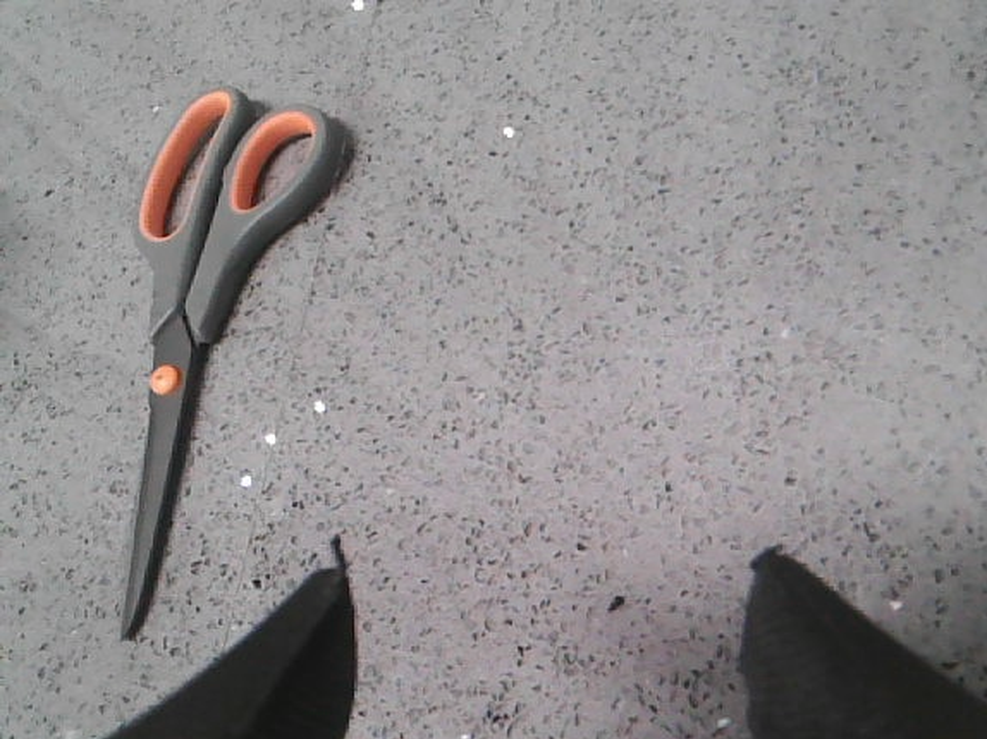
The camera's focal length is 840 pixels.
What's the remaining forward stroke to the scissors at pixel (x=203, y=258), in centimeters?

Around 19.5 centimeters.

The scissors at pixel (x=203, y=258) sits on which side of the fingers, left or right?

Left.

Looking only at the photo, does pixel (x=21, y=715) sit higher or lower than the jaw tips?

Lower.

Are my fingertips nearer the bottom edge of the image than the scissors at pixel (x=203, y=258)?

Yes.

